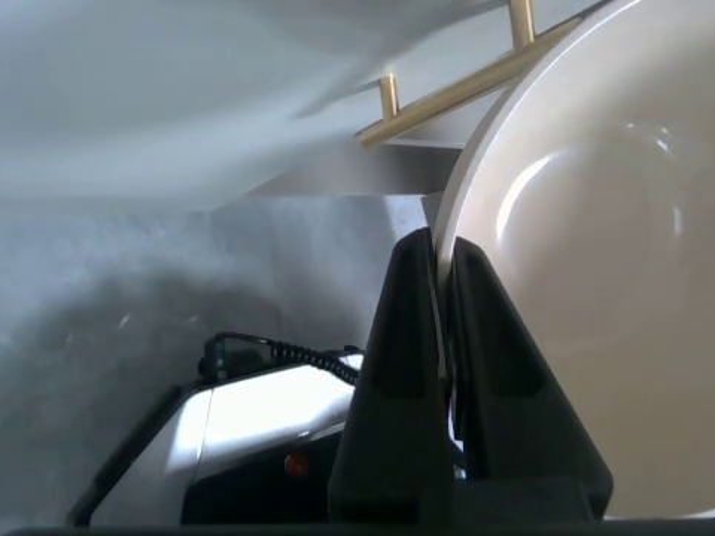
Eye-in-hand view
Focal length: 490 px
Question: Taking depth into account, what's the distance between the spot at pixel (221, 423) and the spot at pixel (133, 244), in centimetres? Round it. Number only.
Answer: 32

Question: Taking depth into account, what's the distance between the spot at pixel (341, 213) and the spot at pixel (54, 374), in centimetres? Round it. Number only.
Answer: 51

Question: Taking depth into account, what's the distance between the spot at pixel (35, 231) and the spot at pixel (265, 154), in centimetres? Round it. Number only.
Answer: 45

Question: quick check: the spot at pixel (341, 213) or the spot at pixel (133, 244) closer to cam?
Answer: spot at pixel (133, 244)

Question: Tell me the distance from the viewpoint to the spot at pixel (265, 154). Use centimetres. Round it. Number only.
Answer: 39

